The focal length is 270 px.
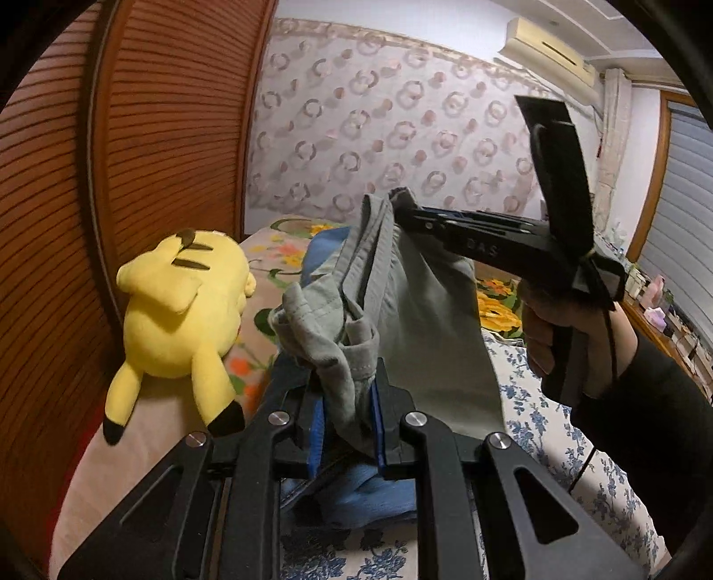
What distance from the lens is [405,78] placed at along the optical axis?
135.0cm

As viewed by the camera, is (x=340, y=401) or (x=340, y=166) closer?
(x=340, y=401)

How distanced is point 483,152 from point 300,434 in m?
2.098

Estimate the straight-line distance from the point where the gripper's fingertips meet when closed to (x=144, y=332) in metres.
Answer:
0.384

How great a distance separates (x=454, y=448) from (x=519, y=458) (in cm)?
1.9

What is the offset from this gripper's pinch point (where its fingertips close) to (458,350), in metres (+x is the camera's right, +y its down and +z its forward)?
(0.059, -0.008, 0.008)

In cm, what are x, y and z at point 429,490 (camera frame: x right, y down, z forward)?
(1.8, 4.1, 4.8)

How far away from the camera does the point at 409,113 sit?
1496 millimetres

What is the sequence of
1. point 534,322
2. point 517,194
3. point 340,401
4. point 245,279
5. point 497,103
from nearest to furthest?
1. point 340,401
2. point 534,322
3. point 245,279
4. point 497,103
5. point 517,194

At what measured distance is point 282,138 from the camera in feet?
5.423

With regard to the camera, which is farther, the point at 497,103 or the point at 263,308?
the point at 497,103

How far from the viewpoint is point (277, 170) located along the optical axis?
5.889 feet

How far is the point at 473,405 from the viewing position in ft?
0.424

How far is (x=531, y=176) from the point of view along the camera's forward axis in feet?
5.232

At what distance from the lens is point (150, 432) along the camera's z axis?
340 mm

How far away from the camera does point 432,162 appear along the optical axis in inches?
66.27

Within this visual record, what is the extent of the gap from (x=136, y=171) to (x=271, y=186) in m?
1.571

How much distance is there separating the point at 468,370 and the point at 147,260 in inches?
19.06

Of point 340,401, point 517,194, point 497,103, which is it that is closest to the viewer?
point 340,401

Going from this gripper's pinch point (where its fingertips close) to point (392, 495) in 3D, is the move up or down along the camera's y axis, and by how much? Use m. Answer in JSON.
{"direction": "down", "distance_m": 0.046}

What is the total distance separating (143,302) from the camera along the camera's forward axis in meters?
0.352

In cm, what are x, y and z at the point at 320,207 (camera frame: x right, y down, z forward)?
(-20.8, -69.4, 194.3)

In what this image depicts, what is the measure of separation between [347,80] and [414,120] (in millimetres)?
531

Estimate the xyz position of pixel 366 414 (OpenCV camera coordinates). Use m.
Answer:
(0.006, 0.038, 0.087)

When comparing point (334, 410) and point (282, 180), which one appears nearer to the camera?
point (334, 410)

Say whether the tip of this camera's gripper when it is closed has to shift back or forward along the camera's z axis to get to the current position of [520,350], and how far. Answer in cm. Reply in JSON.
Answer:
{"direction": "forward", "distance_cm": 23.2}

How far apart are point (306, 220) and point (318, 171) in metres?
0.718
